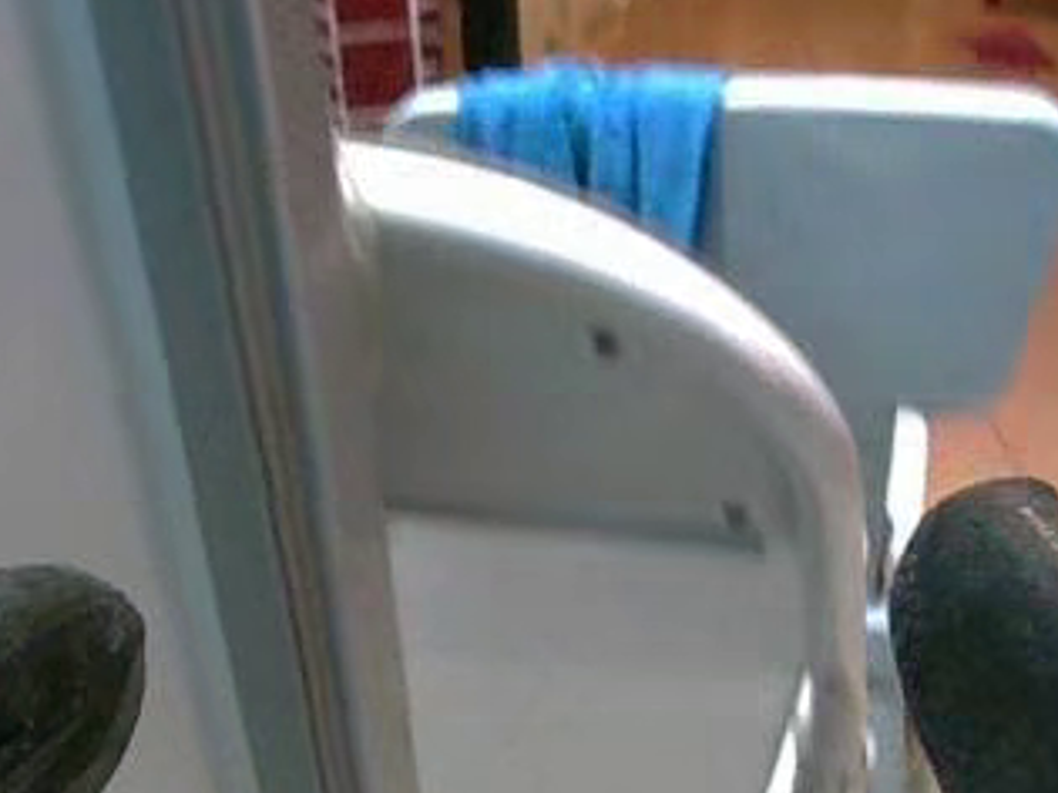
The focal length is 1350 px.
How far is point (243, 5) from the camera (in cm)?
22.3
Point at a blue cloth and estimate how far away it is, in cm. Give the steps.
Pixel: (626, 136)
Endpoints: (459, 126), (712, 159)
Span in the image = √((712 − 459)² + (159 − 126)²) = 255 px
Actual span ≈ 13.2 cm
Depth = focal length × actual span / span in the image = 1350 × 13.2 / 255 = 69.9 cm
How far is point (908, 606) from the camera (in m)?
0.099
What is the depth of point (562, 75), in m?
0.679
